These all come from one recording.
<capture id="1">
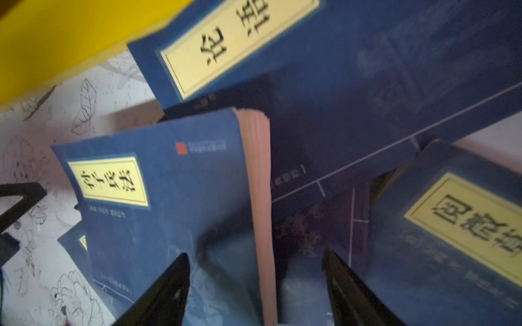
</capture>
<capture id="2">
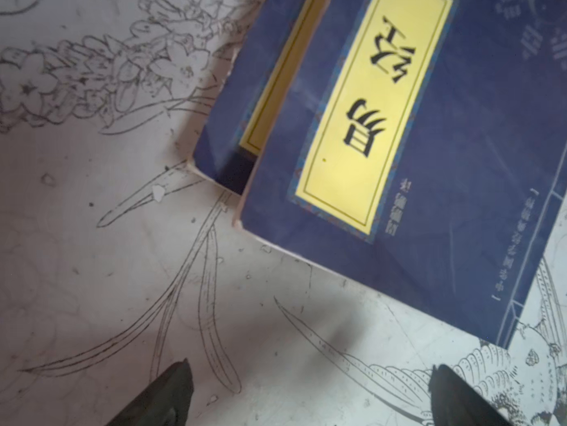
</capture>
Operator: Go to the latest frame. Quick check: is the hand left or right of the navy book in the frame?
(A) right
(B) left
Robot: B
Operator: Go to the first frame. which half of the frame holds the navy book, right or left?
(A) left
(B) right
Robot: A
